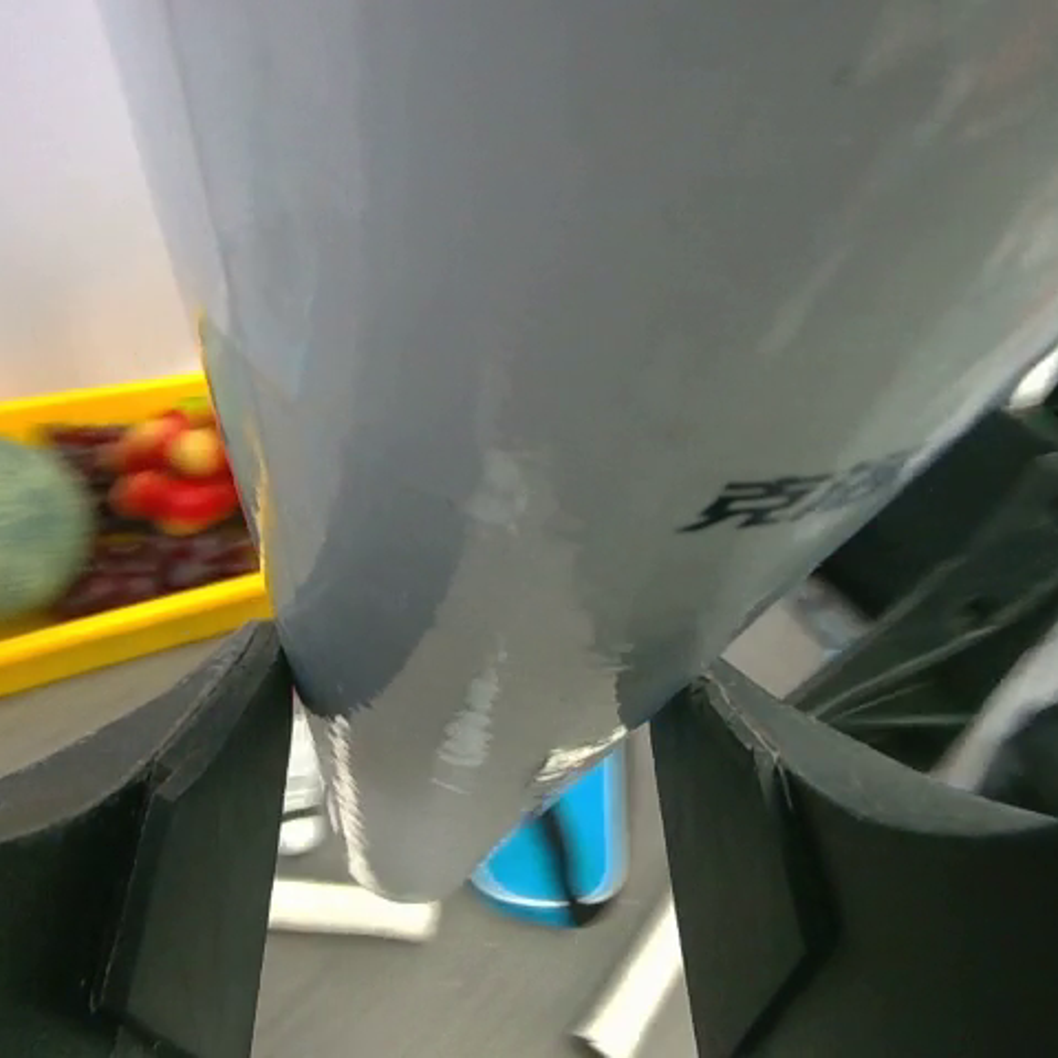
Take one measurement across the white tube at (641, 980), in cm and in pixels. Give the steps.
Physical span ≈ 3.2 cm
Edges: (620, 966), (667, 999)
Span in pixels = sqrt((667 - 620)^2 + (999 - 966)^2) = 57 px
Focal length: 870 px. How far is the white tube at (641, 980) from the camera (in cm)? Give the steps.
Distance = focal length * physical span / span in pixels = 870 * 3.2 / 57 = 48.8 cm
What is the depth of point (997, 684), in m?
0.225
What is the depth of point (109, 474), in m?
0.642
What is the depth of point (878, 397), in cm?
5.5
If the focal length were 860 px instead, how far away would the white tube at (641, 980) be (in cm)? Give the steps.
Distance = focal length * physical span / span in pixels = 860 * 3.2 / 57 = 48.3 cm
